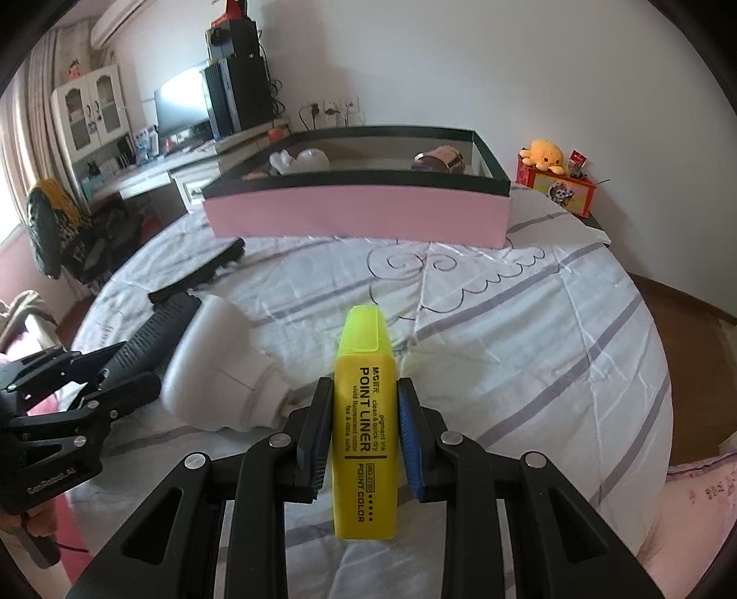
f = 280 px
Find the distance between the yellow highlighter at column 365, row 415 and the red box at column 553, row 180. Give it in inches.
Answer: The distance is about 46.5in.
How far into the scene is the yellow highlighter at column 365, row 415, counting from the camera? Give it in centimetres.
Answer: About 10.1cm from the camera.
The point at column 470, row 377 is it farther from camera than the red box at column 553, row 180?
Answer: No.
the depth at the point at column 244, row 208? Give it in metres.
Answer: Estimated at 0.234m.
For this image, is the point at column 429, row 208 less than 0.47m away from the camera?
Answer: Yes.
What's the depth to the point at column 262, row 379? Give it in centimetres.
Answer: Roughly 11.0cm from the viewpoint.
